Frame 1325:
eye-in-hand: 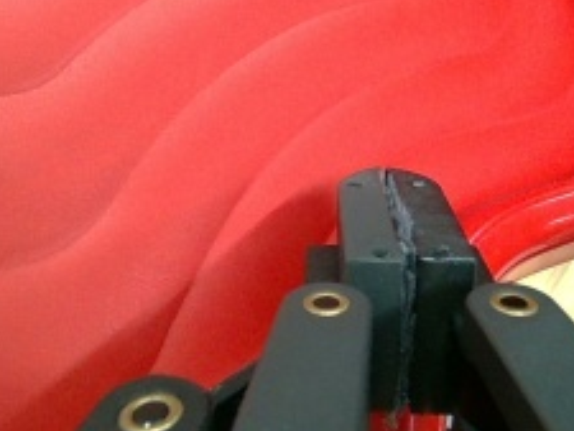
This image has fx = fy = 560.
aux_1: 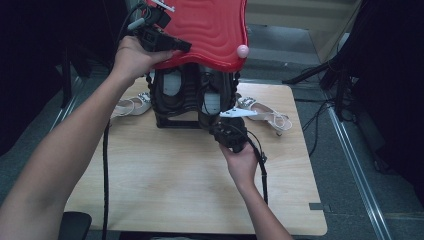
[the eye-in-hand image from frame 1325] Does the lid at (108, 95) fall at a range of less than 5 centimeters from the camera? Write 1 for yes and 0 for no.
0

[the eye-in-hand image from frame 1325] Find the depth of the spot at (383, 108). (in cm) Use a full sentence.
The picture puts the spot at (383, 108) at a depth of 12.5 centimeters.

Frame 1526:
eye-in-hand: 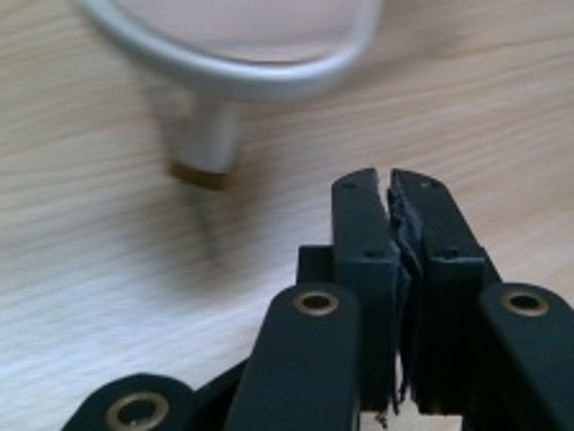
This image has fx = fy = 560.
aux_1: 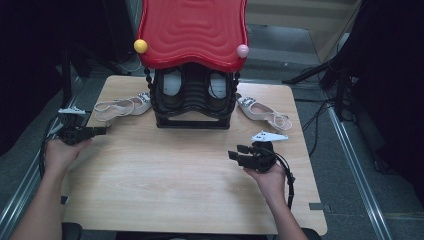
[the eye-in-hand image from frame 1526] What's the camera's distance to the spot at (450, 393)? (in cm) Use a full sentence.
Measured from the camera, the spot at (450, 393) is 8.1 centimeters away.

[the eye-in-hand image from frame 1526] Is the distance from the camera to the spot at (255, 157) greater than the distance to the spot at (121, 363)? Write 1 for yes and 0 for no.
1

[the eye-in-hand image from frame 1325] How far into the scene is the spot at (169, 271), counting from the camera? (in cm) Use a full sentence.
The spot at (169, 271) has a depth from the camera of 9.9 centimeters.

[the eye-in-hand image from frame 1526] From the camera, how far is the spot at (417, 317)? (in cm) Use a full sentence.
Along the camera's viewing axis, the spot at (417, 317) is 8.0 centimeters out.

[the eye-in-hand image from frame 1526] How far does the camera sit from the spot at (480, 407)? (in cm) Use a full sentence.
The spot at (480, 407) has a depth from the camera of 7.3 centimeters.

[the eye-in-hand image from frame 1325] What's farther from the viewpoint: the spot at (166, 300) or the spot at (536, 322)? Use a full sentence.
Of the spot at (166, 300) and the spot at (536, 322), the more remote from the camera is the spot at (166, 300).

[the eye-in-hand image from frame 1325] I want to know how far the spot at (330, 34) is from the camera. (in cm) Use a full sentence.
The camera is separated from the spot at (330, 34) by 12.2 centimeters.

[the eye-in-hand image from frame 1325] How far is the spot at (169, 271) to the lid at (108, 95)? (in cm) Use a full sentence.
The spot at (169, 271) and the lid at (108, 95) sit about 3.2 centimeters from each other.

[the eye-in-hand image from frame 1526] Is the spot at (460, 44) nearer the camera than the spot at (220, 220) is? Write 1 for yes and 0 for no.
0

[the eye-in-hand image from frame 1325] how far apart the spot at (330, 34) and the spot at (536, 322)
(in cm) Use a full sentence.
The real-world distance between the spot at (330, 34) and the spot at (536, 322) is approximately 8.0 centimeters.

